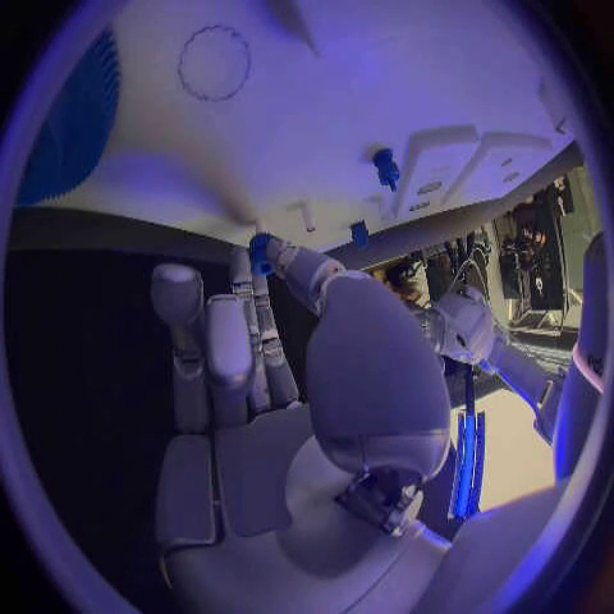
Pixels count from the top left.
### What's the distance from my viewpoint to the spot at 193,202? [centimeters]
8.8

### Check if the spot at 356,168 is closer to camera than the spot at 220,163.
No

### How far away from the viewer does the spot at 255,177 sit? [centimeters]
8.9

